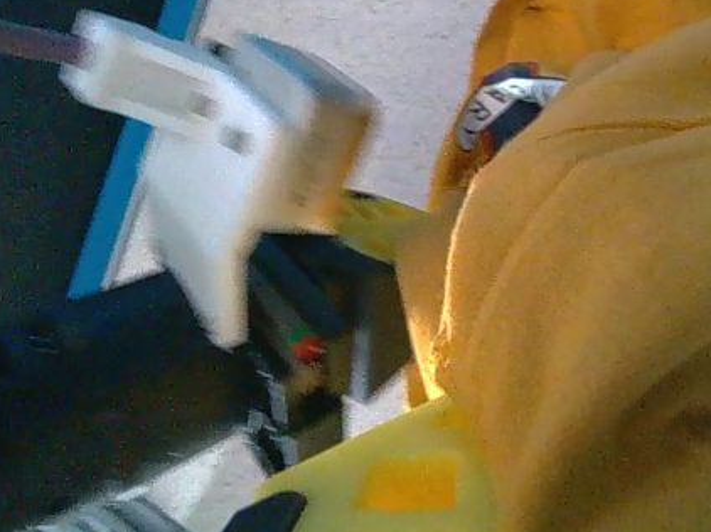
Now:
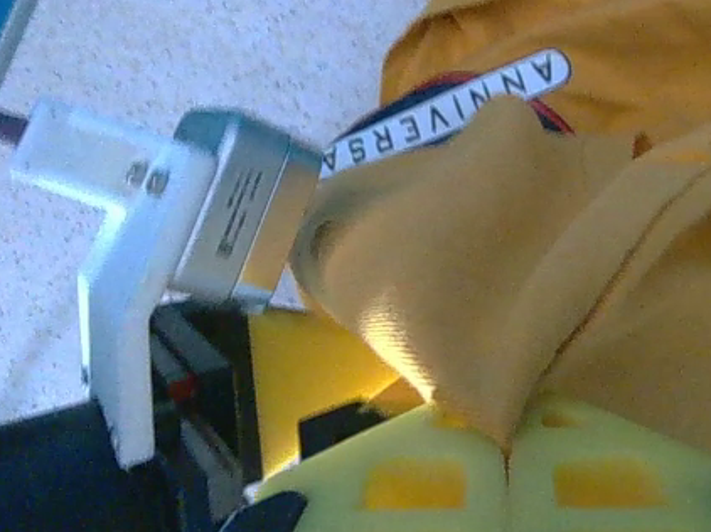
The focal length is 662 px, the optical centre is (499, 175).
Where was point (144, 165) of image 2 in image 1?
moved
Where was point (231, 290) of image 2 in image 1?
moved
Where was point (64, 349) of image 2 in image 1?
hidden
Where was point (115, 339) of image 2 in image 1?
moved
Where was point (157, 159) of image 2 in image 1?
moved
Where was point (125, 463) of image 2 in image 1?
moved
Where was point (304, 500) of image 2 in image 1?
on the gripper
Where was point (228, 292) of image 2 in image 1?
moved
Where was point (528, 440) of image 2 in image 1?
on the gripper
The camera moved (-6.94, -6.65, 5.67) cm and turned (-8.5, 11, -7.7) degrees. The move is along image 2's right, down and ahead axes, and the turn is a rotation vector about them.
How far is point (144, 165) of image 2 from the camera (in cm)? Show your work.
In image 1: it moved, so can't triangulate
Depth by eye ≈ 14.0 cm
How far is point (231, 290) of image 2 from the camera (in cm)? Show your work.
In image 1: it moved, so can't triangulate
Depth by eye ≈ 14.4 cm
